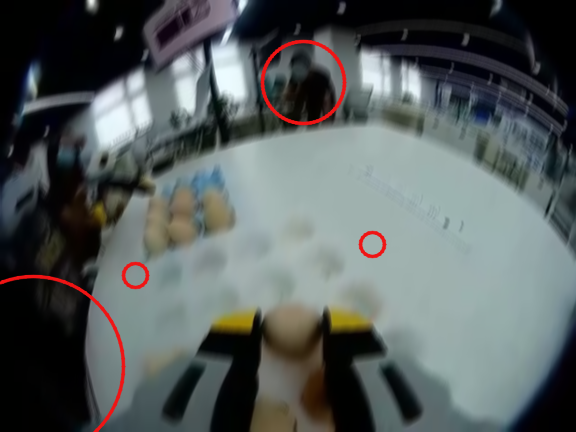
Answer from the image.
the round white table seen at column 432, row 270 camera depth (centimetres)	17.2
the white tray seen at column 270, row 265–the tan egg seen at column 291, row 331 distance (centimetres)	9.1
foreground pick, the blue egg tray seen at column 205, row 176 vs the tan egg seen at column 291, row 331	tan egg
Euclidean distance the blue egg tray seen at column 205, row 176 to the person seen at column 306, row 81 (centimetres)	217.3
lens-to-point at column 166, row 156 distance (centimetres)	299.8
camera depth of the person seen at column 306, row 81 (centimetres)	180.9
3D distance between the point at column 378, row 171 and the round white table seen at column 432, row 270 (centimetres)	26.5
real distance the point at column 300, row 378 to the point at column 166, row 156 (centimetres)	403.9
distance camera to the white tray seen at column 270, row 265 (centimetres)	18.0
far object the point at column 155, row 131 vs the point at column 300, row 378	point at column 155, row 131
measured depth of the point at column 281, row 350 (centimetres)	8.9
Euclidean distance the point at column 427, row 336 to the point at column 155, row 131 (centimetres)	450.7
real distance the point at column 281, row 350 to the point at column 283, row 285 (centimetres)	7.5
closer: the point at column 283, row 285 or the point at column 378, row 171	point at column 283, row 285
